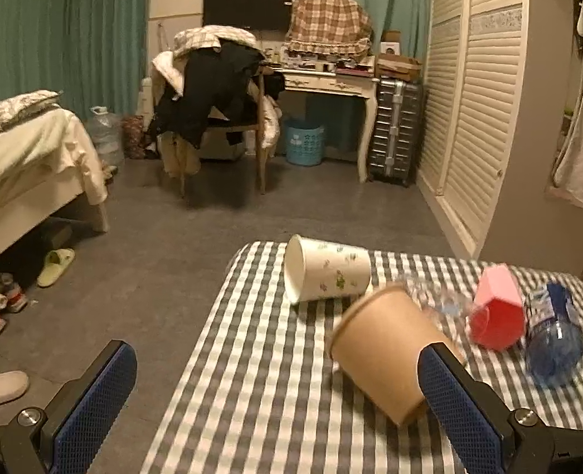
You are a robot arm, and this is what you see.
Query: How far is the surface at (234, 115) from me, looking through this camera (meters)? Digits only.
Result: 1.439
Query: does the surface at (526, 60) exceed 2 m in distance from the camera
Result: No.
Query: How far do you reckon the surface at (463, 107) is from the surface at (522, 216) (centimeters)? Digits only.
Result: 78.5
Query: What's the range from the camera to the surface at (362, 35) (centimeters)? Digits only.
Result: 213.5
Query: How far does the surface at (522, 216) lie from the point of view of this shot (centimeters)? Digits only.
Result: 109.8
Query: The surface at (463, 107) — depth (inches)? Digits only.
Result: 62.5
